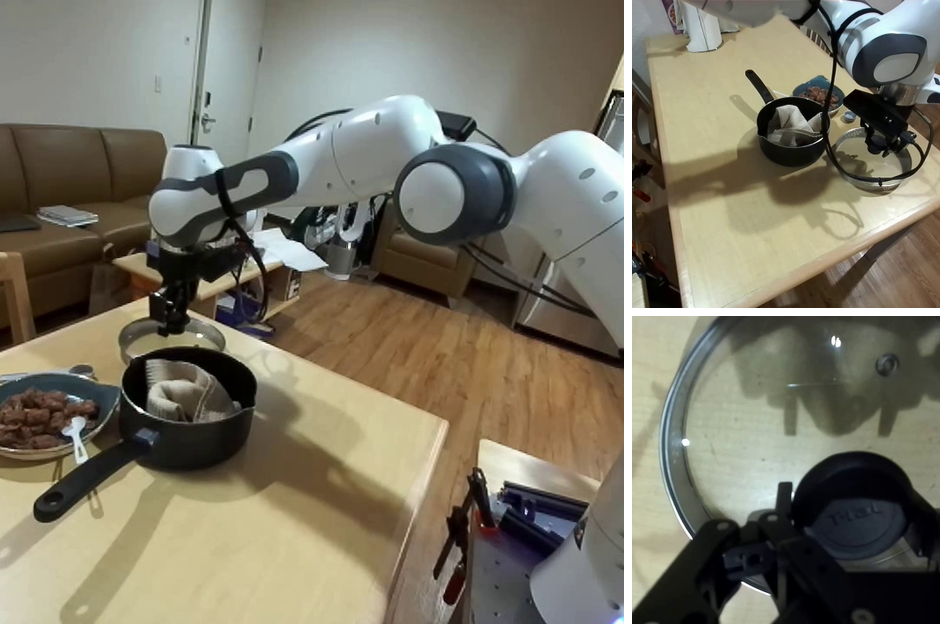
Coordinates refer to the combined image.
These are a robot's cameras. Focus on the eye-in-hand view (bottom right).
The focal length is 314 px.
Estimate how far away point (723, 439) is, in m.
0.206
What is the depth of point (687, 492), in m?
0.213
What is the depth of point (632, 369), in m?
0.190
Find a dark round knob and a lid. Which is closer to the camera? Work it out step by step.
Dark round knob: at (858, 526), depth ≈ 13.2 cm
Lid: at (828, 440), depth ≈ 20.6 cm
Depths: 13.2 < 20.6
Answer: dark round knob
